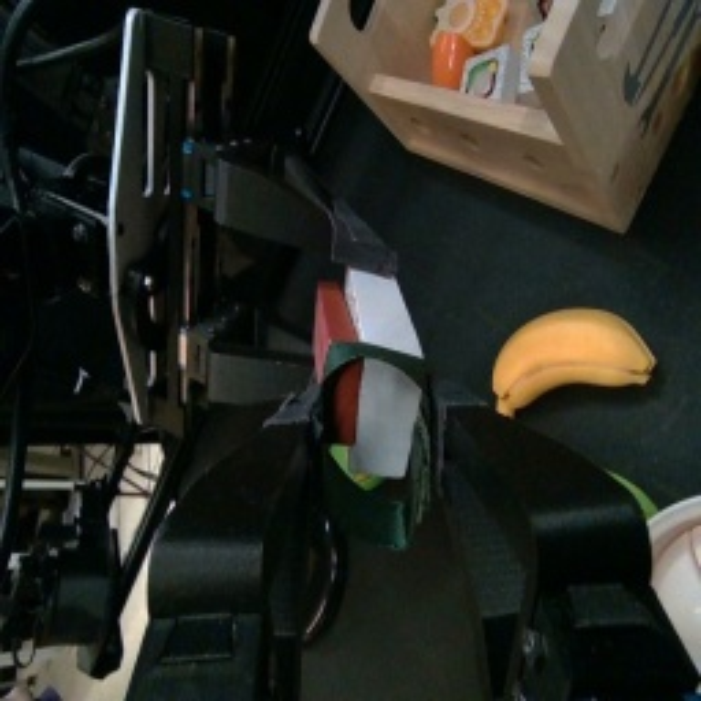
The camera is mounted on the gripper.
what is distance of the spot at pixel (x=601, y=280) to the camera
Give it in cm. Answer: 26.2 centimetres
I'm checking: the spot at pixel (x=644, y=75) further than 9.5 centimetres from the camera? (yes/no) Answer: yes
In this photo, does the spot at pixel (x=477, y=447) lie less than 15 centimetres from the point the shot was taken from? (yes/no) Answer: yes
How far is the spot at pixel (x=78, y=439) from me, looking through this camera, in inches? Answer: 27.8 inches
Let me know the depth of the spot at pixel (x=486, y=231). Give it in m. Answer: 0.332 metres
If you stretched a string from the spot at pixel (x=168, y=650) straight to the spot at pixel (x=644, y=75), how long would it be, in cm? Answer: 26.3 centimetres
